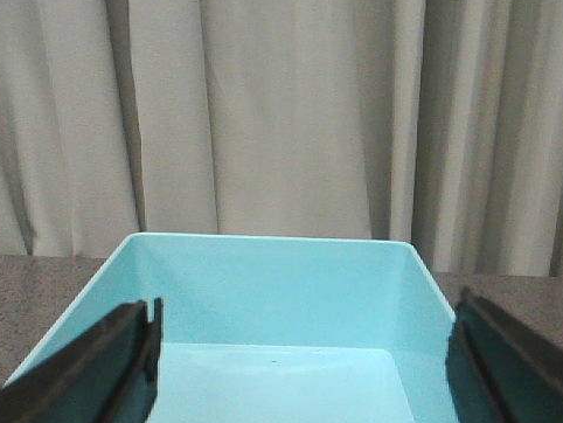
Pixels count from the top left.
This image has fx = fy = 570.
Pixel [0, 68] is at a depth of 64.7 centimetres.
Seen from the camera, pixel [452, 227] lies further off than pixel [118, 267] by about 25.3 centimetres.
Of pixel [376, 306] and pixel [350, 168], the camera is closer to pixel [376, 306].
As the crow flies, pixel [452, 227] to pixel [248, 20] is 34.5 centimetres.
